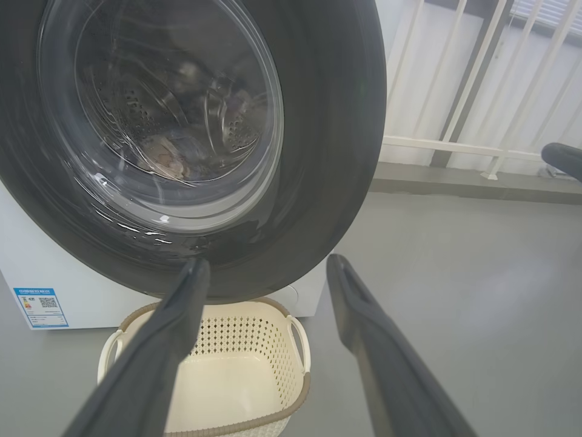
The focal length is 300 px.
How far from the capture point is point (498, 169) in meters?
1.59

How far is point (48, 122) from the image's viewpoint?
34.1 cm

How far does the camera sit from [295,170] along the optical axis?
0.983 ft

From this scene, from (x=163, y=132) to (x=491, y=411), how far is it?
0.75m

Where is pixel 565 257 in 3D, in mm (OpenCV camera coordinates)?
(981, 140, 1074)

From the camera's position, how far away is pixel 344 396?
0.54 metres

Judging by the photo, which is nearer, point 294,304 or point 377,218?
point 294,304

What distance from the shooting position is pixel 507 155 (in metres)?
1.47

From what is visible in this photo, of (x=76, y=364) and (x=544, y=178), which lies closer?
(x=76, y=364)

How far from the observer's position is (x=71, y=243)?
379 millimetres

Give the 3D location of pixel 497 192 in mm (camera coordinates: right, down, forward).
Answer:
(972, -124, 1426)

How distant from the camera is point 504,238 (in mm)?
1132

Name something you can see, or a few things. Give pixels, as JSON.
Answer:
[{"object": "clothes", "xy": [167, 155]}]

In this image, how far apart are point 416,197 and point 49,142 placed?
51.76 inches

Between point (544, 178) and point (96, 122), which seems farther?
point (544, 178)

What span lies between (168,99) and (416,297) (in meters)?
0.74

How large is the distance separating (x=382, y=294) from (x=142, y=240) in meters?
0.60

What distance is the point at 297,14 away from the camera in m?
0.22
